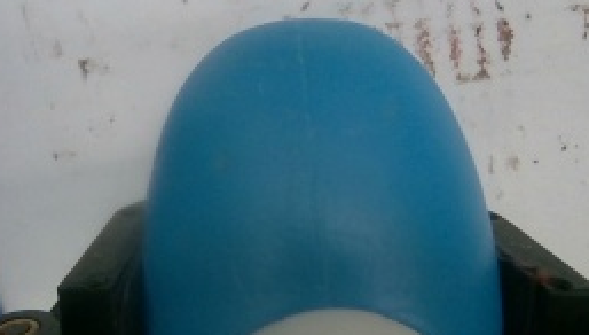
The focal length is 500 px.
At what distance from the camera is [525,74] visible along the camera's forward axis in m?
0.240

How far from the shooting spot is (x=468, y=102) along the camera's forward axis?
242 millimetres

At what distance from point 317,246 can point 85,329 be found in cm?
3.7

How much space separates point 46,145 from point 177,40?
3.21 inches

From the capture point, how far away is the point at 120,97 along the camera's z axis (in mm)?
231

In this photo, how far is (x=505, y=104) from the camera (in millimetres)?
242

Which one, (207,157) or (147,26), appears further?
(147,26)

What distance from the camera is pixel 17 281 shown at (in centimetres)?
24.4

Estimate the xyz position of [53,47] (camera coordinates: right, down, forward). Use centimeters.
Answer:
(-11.1, -5.6, 22.5)

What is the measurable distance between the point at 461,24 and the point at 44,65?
0.192m

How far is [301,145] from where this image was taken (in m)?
0.080

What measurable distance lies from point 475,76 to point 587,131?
0.200 feet

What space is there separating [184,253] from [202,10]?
0.174 metres

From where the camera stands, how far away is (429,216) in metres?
0.080

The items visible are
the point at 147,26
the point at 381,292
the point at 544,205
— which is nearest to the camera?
the point at 381,292

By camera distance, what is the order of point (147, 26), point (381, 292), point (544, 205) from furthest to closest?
point (544, 205) > point (147, 26) > point (381, 292)

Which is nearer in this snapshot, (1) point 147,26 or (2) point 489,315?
(2) point 489,315

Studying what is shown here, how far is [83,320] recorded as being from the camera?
7.1 cm

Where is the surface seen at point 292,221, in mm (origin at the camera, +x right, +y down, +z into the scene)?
(-1, 8, 75)

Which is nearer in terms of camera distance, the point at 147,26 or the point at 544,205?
the point at 147,26

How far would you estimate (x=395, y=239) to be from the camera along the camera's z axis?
0.250ft

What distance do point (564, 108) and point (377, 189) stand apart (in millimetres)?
203

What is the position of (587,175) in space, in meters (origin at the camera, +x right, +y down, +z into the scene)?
(0.141, 0.004, 0.251)
